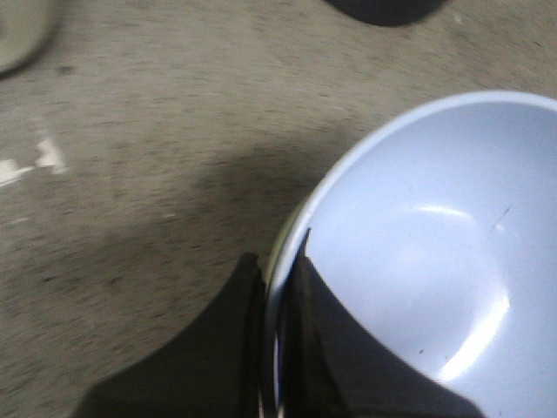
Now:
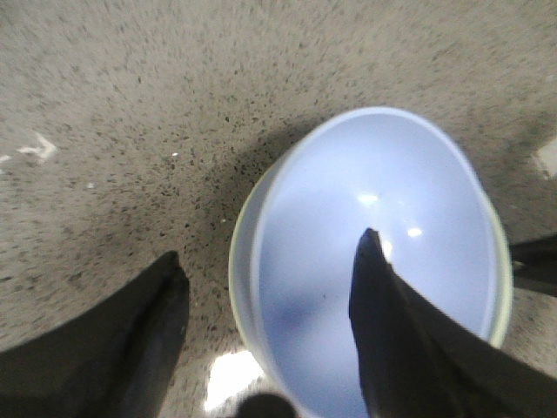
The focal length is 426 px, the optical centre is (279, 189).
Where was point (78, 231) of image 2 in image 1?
[118, 238]
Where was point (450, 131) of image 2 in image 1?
hidden
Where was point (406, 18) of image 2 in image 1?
[401, 78]
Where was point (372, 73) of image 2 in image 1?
[373, 121]
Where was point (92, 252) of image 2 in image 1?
[129, 258]
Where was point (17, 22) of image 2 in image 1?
[74, 50]
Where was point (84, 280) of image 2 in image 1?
[120, 283]
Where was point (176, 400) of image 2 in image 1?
hidden
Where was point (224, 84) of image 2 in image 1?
[250, 119]
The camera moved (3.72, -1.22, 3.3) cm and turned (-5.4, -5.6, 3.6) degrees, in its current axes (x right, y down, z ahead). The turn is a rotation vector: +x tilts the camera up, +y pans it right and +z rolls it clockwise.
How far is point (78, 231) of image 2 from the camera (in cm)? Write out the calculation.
Match in image 1: (118, 238)
Lens distortion: small
Without the rotation = (118, 238) rotated by (5.4, 5.6, -3.6) degrees = (167, 205)
Parallax in x = 167 - 78 = 89 px
Pixels from centre = 167 - 279 = -112 px
Depth = (focal length * move right - pixels from centre * move ahead) / parallax = (426 * 3.72 - (-112) * 3.3) / 89 = (1584.72 - (-369.6)) / 89 = 1954.32 / 89 = 22.0 cm
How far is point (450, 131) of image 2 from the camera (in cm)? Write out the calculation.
Match in image 1: hidden, so can't triangulate
Estimated depth ≈ 27.7 cm
